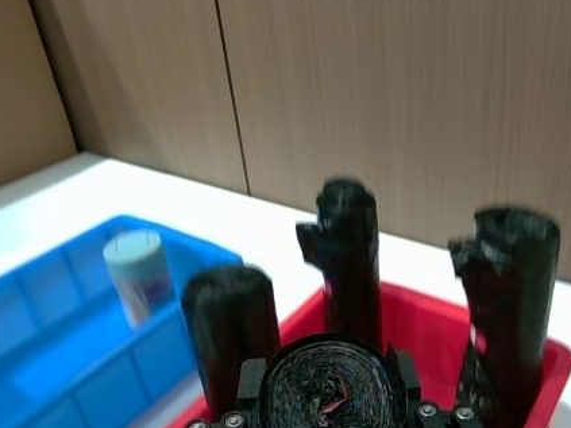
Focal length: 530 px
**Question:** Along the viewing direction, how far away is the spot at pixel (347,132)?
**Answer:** Measured from the camera, the spot at pixel (347,132) is 22.4 in away.

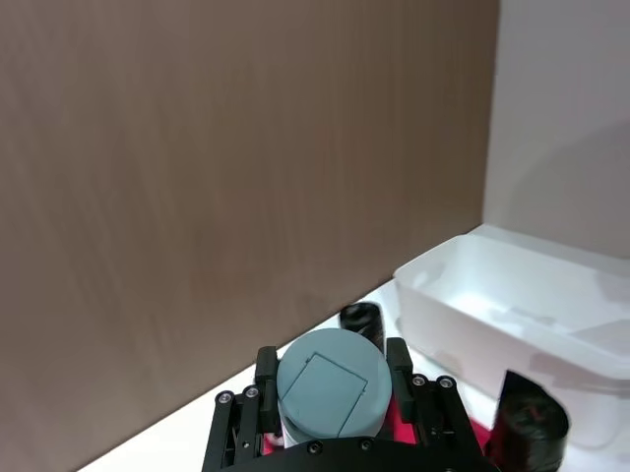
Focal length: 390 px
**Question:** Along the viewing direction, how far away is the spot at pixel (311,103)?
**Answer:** Measured from the camera, the spot at pixel (311,103) is 21.1 in away.

